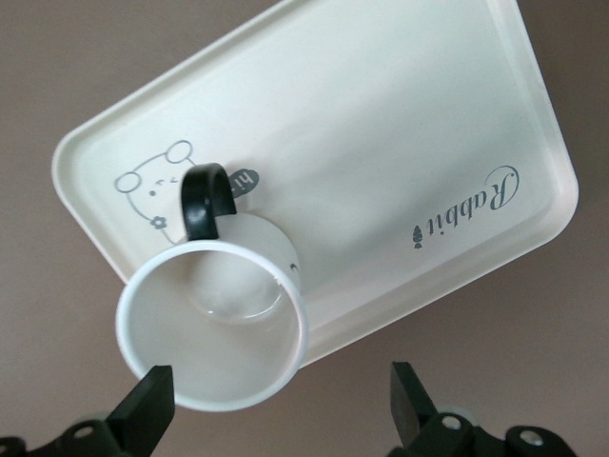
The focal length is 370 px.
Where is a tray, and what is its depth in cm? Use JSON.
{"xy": [400, 125], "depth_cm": 24.5}
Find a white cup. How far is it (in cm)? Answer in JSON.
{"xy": [214, 328], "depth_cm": 25.6}
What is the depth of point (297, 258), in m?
0.260
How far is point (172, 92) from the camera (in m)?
0.234
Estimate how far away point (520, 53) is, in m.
0.233
